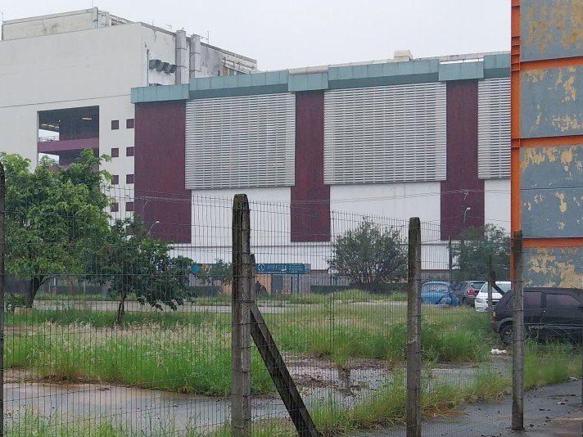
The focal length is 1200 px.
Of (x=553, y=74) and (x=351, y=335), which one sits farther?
(x=553, y=74)

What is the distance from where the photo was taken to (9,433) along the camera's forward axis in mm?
7769

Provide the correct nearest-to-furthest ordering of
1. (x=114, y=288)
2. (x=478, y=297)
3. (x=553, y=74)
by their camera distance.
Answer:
(x=114, y=288), (x=478, y=297), (x=553, y=74)

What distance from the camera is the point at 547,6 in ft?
111

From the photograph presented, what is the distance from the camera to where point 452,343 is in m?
22.4

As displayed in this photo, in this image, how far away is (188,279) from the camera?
30.5 feet

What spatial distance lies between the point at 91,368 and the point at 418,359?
3.43m

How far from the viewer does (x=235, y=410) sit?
836cm

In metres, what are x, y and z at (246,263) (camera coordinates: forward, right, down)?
(8.69, -0.33, 0.33)

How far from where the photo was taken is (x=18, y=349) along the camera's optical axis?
8212mm

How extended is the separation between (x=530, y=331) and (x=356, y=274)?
617 inches

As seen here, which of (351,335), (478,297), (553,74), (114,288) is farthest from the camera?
(553,74)

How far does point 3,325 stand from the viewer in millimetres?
6244

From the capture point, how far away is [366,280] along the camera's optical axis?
41.2 feet

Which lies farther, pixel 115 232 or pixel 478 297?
pixel 478 297

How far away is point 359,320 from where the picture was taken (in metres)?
12.4

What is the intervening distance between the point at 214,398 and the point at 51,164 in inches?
1420

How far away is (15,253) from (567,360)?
51.3 ft

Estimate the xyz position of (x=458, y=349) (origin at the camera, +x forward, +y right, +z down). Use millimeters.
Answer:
(22578, 2999, 2398)

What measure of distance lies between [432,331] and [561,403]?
413 cm

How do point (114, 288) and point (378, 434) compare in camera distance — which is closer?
point (114, 288)

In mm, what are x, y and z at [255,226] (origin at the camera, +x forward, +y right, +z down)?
(11759, -362, 77)

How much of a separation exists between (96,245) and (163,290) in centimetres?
81
